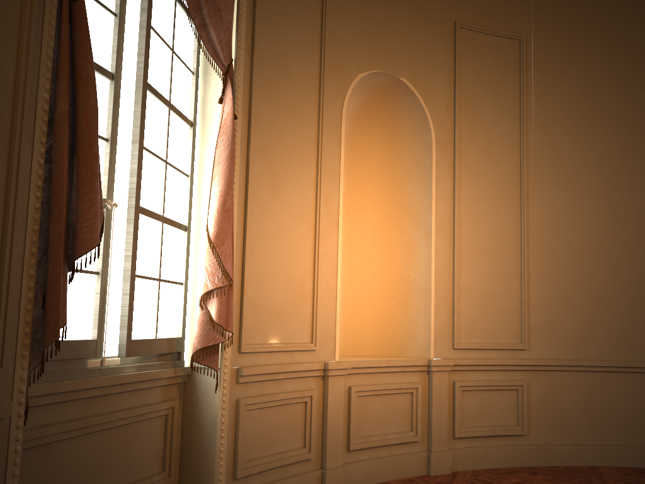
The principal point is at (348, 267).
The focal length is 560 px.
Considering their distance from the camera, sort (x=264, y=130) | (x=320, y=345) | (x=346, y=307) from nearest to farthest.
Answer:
(x=264, y=130)
(x=320, y=345)
(x=346, y=307)

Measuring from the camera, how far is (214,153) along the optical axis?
131 inches

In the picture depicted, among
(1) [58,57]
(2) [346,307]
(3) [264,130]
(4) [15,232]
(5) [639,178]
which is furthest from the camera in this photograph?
(5) [639,178]

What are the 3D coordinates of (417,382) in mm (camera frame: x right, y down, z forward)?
(547, 899, 4392)

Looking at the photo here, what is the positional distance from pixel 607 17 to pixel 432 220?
104 inches

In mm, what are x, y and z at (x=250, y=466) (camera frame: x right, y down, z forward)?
(-574, 1165, 3273)

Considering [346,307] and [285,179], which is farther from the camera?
[346,307]

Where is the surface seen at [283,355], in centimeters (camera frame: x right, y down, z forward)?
(-42, 56, 357)

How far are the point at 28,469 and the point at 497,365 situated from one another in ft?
11.6

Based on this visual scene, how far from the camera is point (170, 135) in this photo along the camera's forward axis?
119 inches

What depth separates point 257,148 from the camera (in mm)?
3444

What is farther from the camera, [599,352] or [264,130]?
[599,352]

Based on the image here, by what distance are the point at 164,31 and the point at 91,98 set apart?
3.64 feet

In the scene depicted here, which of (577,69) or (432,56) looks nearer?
(432,56)

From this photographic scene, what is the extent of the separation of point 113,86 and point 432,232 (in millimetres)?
2686

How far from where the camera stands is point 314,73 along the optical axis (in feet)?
12.9

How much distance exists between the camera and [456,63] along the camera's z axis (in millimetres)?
4794

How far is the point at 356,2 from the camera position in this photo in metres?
4.27

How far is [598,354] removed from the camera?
16.0 feet

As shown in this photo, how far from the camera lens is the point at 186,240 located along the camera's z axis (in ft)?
10.6

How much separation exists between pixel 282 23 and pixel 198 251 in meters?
1.63

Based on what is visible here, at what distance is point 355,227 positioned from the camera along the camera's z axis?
471 cm

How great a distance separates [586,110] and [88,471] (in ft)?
15.8
